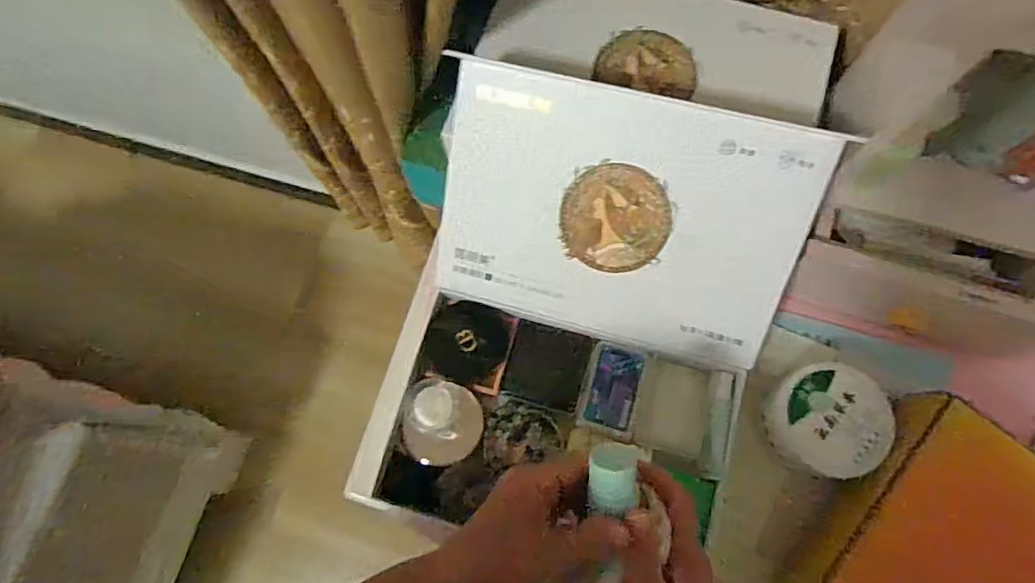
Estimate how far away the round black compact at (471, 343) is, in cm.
54.4
